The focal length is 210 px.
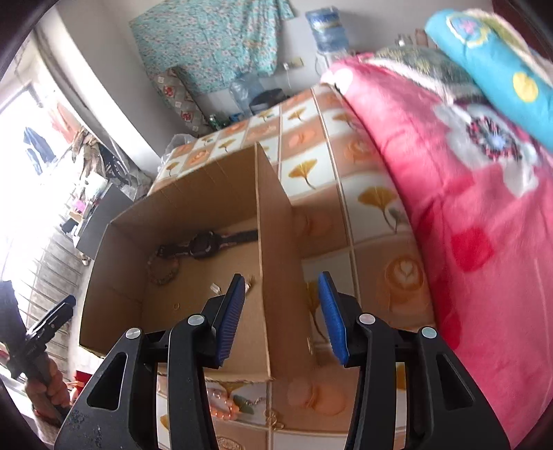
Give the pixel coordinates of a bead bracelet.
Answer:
[221, 408]

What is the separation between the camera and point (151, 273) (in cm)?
33.6

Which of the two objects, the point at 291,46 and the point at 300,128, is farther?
the point at 291,46

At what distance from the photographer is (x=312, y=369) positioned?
0.172 metres

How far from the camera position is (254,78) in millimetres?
1460

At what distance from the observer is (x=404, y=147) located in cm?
25.0

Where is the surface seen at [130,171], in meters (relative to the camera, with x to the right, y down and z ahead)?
(-1.353, -0.499, 1.491)

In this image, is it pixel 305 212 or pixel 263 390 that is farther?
pixel 305 212

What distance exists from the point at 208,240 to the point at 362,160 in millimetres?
259

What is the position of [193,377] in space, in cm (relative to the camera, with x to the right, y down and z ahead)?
(-2.6, 4.4, 4.7)

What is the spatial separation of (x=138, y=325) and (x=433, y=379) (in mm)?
401

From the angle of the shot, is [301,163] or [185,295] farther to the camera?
[301,163]

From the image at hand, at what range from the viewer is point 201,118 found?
1628 millimetres

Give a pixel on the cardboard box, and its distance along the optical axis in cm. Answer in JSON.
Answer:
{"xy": [194, 277], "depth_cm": 29.8}

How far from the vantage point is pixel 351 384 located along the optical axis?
5.92 inches

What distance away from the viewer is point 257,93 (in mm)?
1507

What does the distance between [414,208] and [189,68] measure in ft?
6.622

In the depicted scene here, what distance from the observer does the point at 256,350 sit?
20.7 centimetres

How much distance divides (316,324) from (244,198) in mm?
179
